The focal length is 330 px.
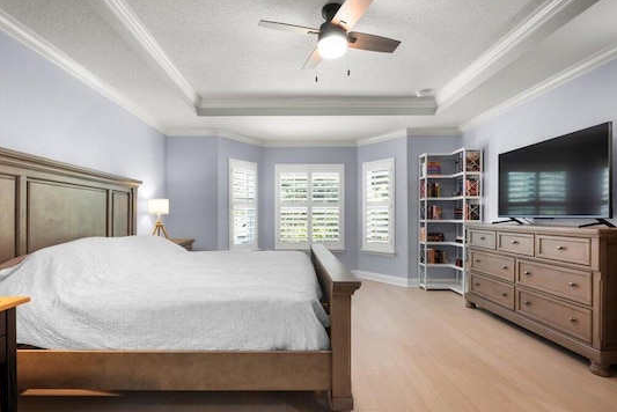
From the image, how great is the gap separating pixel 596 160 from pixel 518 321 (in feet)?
4.81

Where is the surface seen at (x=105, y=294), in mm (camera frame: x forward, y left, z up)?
(1704, 1081, -471)

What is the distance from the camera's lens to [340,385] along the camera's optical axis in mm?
1701

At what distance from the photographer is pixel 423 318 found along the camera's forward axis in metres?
3.49

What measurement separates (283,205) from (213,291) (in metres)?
3.93

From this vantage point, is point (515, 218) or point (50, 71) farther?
point (515, 218)

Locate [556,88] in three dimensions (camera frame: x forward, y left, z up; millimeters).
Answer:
(3372, -2361, 1127)

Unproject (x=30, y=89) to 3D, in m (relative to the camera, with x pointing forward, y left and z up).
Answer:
(2.24, 1.99, 0.83)

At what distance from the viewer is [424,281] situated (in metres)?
4.84

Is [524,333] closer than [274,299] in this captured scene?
No

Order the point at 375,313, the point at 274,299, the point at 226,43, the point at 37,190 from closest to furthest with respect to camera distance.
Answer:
the point at 274,299, the point at 37,190, the point at 226,43, the point at 375,313

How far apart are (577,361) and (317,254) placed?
203 cm

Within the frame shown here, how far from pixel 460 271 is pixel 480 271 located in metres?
1.33

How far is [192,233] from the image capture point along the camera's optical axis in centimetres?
481

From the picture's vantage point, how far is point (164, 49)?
2.84 metres

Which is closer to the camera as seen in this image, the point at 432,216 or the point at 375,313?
the point at 375,313

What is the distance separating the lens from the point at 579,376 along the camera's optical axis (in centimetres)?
234

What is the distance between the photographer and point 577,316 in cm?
255

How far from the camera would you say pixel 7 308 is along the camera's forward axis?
1231 millimetres

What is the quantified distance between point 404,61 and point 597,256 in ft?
7.13

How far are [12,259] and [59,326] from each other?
70 cm

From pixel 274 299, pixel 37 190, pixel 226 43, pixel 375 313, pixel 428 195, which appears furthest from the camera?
pixel 428 195

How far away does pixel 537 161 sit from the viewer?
3.33m
